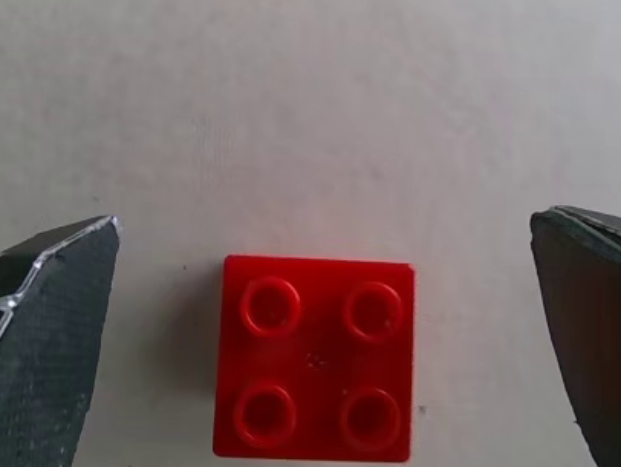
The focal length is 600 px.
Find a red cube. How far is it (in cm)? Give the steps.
Position in the image: (318, 333)
Endpoints: (311, 459), (321, 258)
Size in pixels = √((321 − 311)² + (459 − 258)²) = 201 px
True size ≈ 3.2 cm
Distance from the camera = focal length × true size / size in pixels = 600 × 3.2 / 201 = 9.6 cm
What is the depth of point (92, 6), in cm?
13.3
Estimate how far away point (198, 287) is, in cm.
12.5
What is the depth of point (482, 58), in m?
0.14
